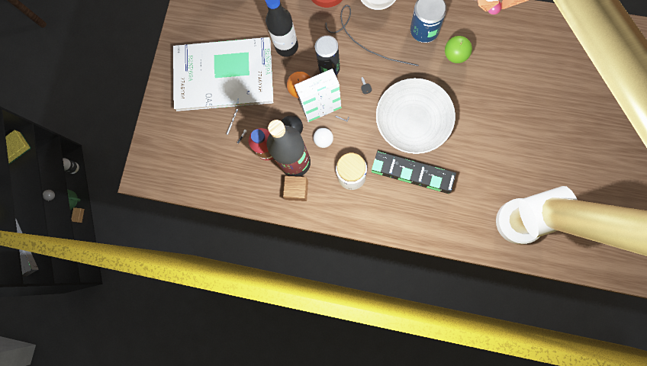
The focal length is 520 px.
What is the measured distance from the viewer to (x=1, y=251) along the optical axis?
1.533m

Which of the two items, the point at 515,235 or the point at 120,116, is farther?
the point at 120,116

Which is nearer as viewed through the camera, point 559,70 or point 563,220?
point 563,220

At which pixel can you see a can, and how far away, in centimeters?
[427,20], 119.7 centimeters

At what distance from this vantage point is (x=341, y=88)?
1.297 metres

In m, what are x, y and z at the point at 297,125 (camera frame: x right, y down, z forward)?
(-0.062, -0.137, 1.234)

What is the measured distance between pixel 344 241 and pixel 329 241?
57 mm

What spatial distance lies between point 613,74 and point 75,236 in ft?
6.373

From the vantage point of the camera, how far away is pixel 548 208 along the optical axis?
95.3 centimetres

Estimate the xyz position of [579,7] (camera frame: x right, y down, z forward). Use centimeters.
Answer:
(32.0, -22.0, 65.0)

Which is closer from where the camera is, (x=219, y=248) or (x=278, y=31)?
(x=278, y=31)

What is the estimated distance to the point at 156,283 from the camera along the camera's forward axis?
1.974 m

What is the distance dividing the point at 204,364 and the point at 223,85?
1.112 m

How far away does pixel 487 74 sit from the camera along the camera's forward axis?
127.9 centimetres

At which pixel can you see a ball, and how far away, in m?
[323, 137], 1.229 m

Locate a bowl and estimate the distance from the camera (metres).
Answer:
(415,116), 1.268 metres

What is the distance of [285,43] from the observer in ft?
4.100

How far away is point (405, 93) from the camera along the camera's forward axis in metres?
1.264

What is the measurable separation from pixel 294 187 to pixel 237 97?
28.0cm

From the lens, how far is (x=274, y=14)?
1139mm
